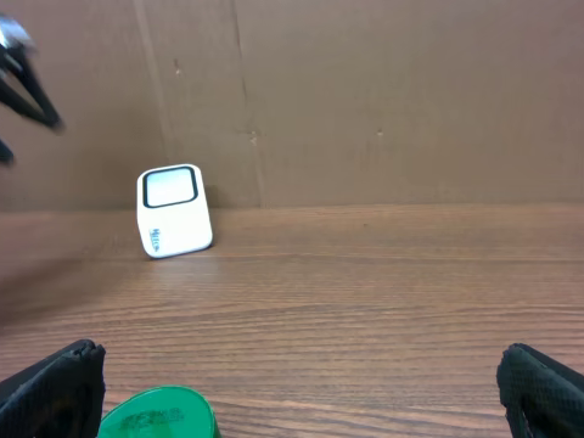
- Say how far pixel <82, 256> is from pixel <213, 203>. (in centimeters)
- I get 21 centimeters.
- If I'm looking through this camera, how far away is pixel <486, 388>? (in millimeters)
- About 296 millimeters from the camera.
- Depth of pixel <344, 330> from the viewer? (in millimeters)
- Looks like 374 millimeters.
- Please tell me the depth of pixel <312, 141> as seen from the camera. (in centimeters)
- Somewhere near 60 centimeters.
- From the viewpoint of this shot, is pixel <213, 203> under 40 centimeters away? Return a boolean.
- false
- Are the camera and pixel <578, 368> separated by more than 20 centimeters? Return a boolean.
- true
